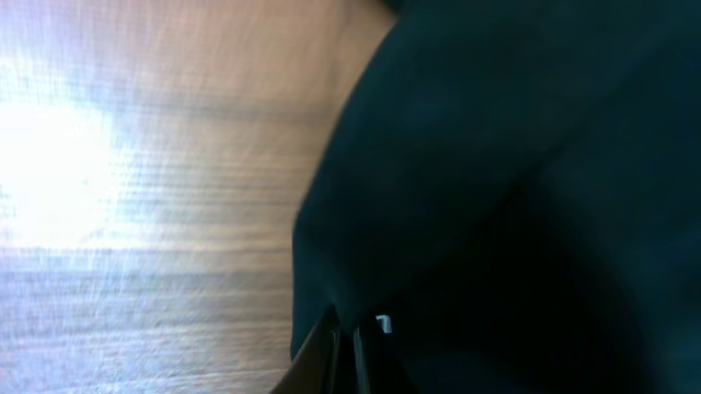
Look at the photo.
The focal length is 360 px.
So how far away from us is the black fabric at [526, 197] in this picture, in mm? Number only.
117
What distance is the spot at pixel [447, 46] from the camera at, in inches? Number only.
4.3
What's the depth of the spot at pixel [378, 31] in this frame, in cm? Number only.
13.5
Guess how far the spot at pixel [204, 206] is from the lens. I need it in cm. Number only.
11.9
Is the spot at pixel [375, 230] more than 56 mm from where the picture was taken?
yes
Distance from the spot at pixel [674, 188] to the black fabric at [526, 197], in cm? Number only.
5.0
